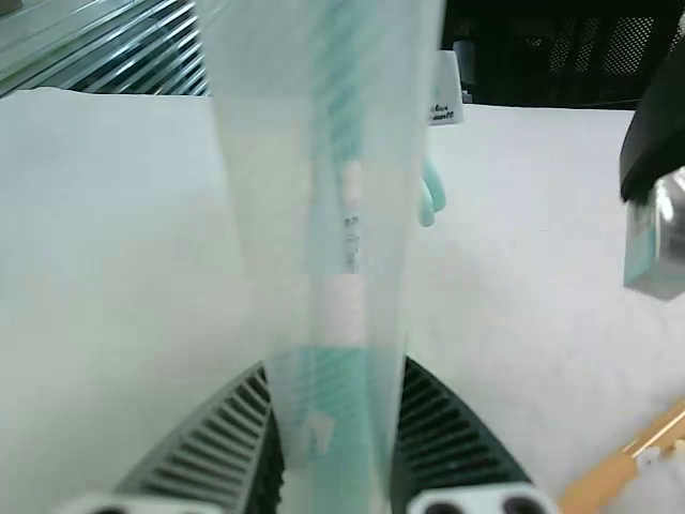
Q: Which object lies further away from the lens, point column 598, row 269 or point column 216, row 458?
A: Point column 598, row 269.
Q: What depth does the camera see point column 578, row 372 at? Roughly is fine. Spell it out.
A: Twenty-three centimetres.
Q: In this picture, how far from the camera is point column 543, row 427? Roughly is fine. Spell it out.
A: Twenty-two centimetres.
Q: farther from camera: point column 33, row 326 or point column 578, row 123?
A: Point column 578, row 123.
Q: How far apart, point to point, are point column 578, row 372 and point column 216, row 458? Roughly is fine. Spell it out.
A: Eighteen centimetres.
